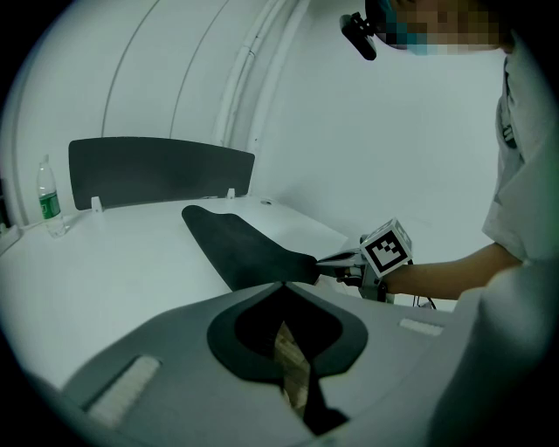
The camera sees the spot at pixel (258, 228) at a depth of 472 millimeters.
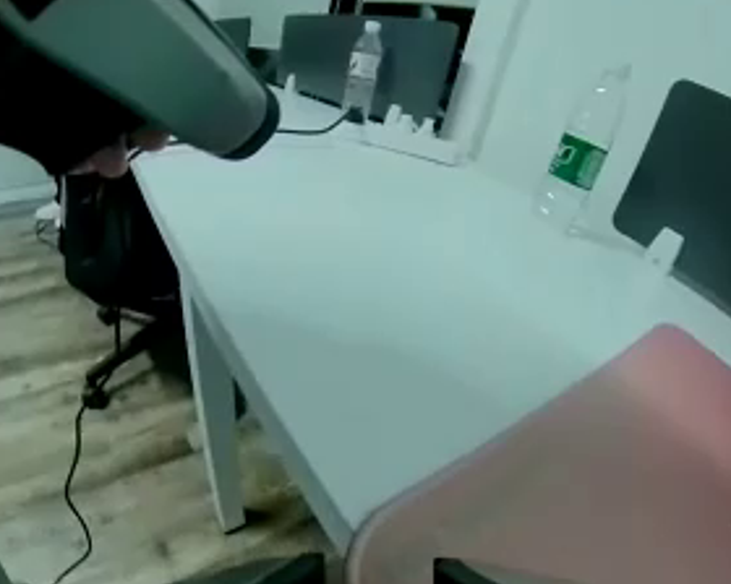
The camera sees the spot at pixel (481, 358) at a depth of 217 millimeters.
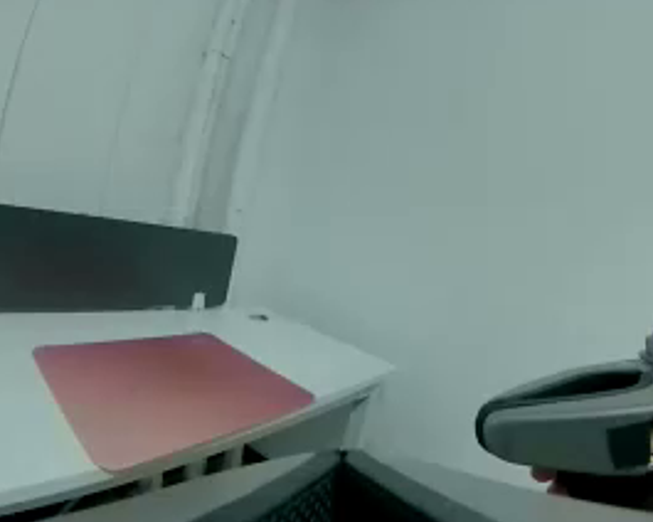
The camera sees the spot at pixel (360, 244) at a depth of 1172 millimeters.
